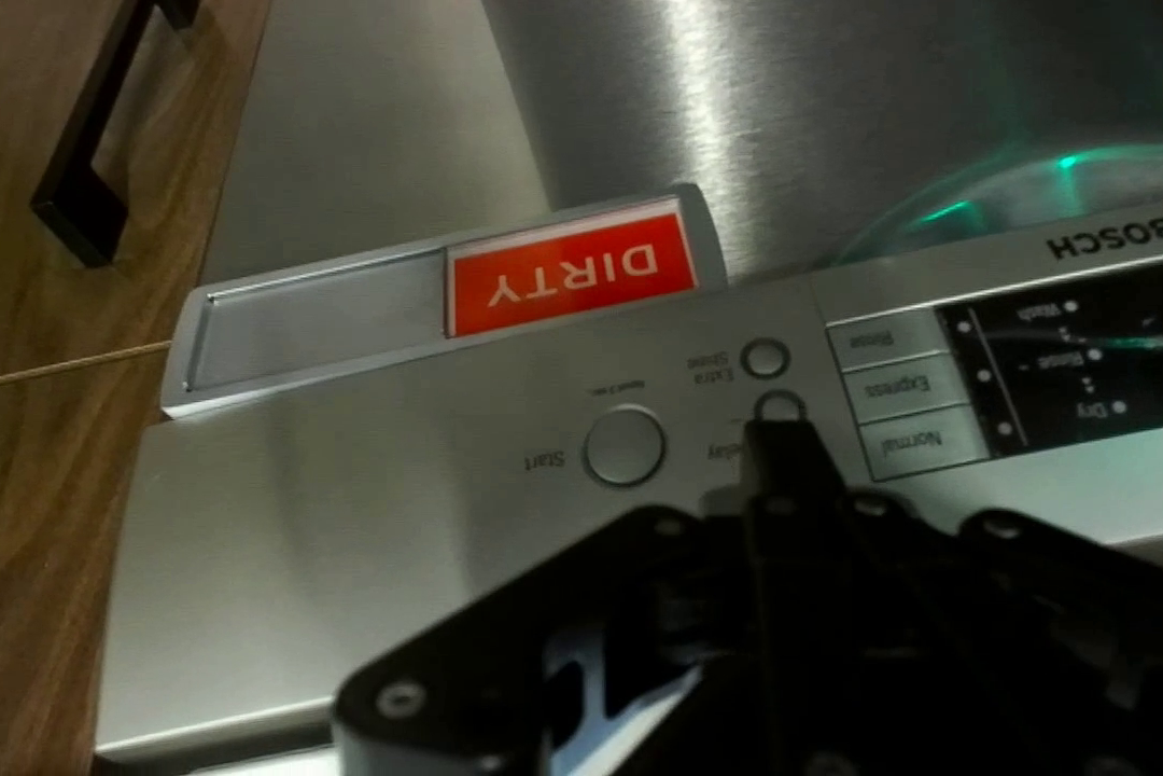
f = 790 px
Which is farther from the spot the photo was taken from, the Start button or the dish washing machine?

The dish washing machine.

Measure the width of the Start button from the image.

2.1 centimeters.

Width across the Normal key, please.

1.4 centimeters.

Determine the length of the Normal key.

2.8 centimeters.

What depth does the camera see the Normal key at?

19.6 centimeters.

